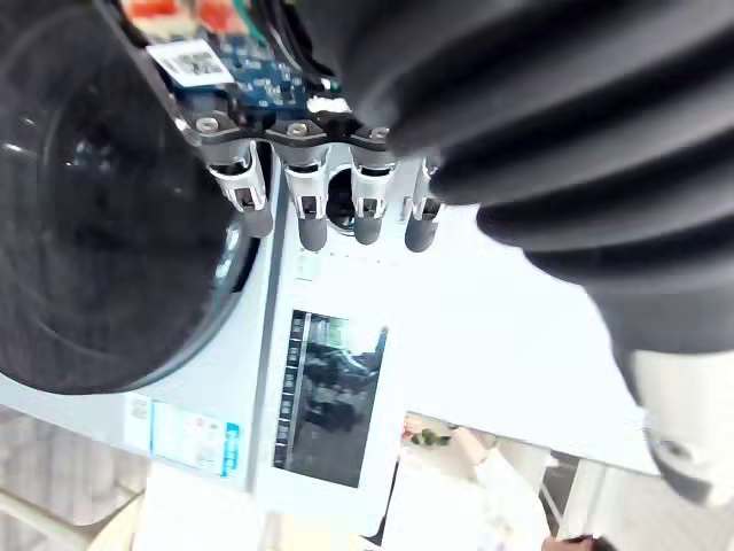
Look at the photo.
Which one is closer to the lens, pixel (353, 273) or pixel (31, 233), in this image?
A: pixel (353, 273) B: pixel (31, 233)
A
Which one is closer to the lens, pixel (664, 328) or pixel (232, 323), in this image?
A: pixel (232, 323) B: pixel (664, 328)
B
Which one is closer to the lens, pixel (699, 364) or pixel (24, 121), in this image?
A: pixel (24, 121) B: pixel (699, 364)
B
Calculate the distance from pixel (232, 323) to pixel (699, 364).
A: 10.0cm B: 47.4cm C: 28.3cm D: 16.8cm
C
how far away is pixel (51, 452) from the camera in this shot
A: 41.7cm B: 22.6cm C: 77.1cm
C
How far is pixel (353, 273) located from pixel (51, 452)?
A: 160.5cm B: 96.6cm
B
